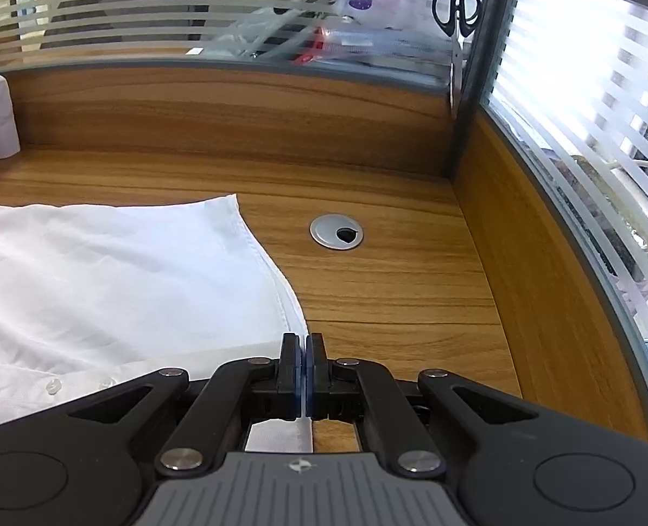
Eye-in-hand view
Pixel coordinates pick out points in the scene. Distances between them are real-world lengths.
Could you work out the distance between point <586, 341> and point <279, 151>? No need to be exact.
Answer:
17 inches.
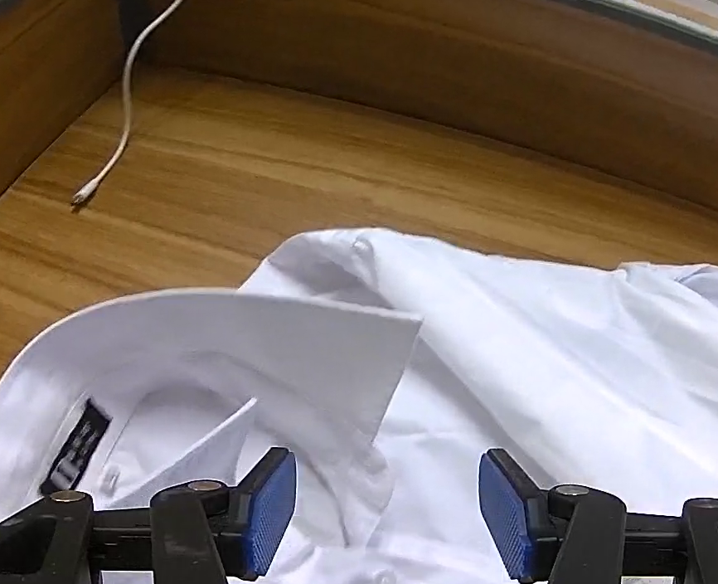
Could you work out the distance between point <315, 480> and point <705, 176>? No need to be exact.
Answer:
14 inches.
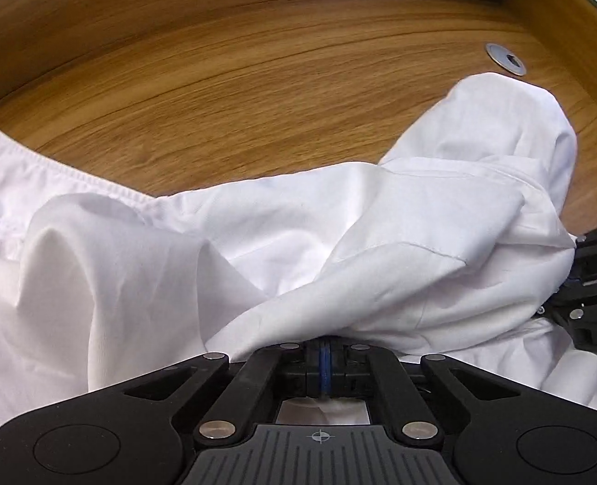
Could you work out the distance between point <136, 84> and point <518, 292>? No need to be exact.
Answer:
11 inches.
